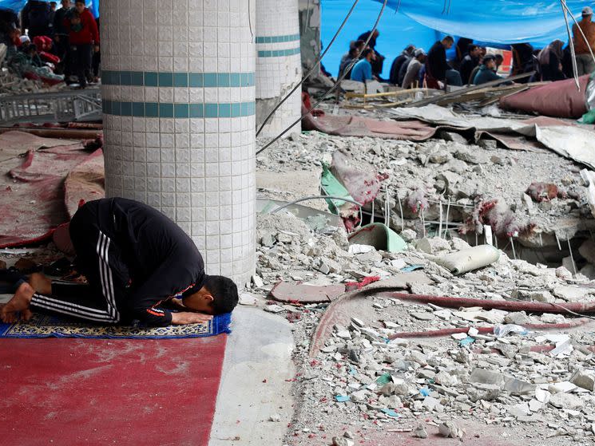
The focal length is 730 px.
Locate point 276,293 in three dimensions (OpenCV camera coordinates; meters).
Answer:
(-0.14, 0.47, 4.83)

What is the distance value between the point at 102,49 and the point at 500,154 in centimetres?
610

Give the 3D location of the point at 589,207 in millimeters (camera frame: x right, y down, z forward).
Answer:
(3140, -172, 7816)

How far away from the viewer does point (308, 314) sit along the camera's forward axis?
4562 mm

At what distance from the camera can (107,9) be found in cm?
441

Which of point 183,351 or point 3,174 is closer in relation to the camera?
point 183,351

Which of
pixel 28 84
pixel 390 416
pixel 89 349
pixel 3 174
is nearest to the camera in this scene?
pixel 390 416

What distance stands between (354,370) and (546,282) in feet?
7.93

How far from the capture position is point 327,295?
4.80 m

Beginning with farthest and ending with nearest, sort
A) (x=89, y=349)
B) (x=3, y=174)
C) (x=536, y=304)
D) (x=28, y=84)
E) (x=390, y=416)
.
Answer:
(x=28, y=84)
(x=3, y=174)
(x=536, y=304)
(x=89, y=349)
(x=390, y=416)

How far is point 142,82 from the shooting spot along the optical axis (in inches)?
173

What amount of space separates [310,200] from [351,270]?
1.89 metres

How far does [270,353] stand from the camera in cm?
404

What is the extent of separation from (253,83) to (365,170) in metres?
3.98

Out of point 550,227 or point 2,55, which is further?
point 2,55

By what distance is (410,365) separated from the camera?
3.85 meters

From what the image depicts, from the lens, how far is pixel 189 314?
4.33 meters

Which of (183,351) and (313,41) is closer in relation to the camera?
(183,351)

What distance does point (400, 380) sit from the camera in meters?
3.62

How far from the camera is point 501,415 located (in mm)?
3385

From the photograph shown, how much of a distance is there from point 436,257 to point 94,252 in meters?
2.85

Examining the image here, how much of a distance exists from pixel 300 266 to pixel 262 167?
3.24m

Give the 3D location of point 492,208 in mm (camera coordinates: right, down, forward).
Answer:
(2160, -159, 8070)
